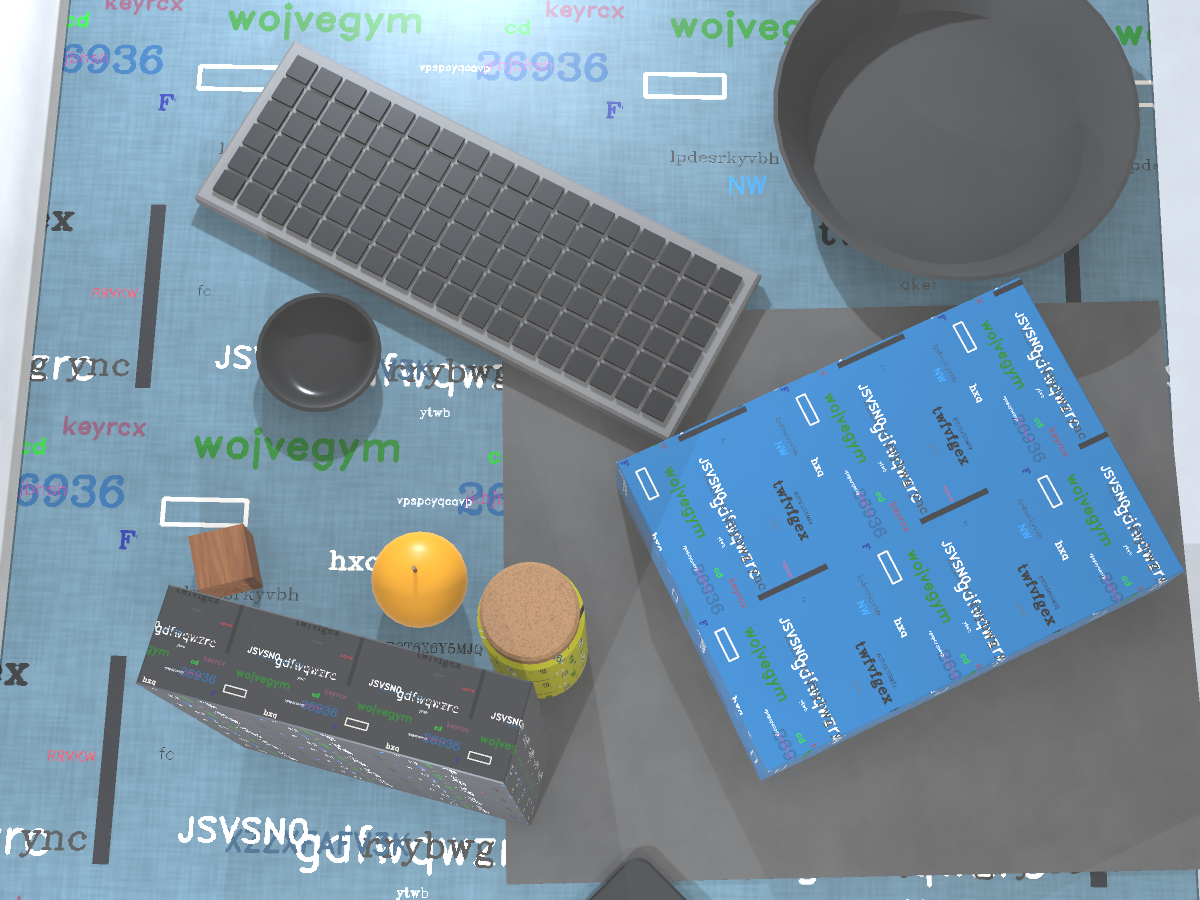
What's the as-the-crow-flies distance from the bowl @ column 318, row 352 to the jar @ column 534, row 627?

0.29 meters

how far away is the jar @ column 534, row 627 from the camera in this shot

1.07 meters

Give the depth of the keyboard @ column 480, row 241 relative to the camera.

1.27 meters

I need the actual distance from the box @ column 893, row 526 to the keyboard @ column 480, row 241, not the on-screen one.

0.33 meters

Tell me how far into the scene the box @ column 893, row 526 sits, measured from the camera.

1.17 meters

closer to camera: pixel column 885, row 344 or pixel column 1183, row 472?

pixel column 885, row 344

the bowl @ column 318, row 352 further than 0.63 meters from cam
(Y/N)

Y

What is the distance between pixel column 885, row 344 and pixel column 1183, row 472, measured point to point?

0.97 meters

